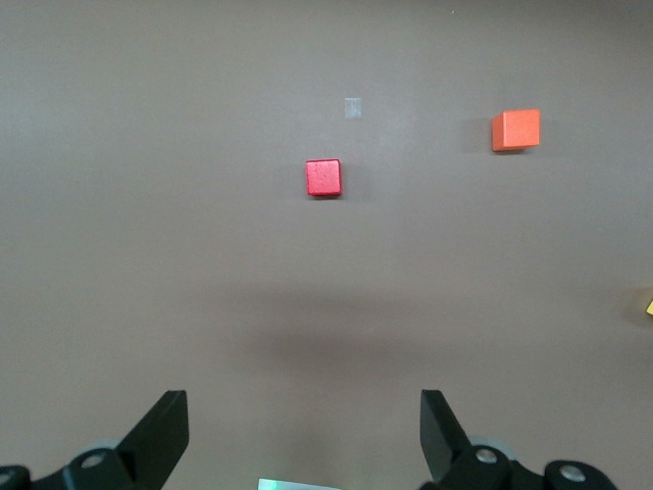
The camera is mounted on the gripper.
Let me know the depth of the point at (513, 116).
54.3 centimeters.
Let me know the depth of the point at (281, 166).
61.7 centimeters.
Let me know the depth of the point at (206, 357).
66.5 centimeters.
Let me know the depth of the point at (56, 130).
63.1 centimeters.
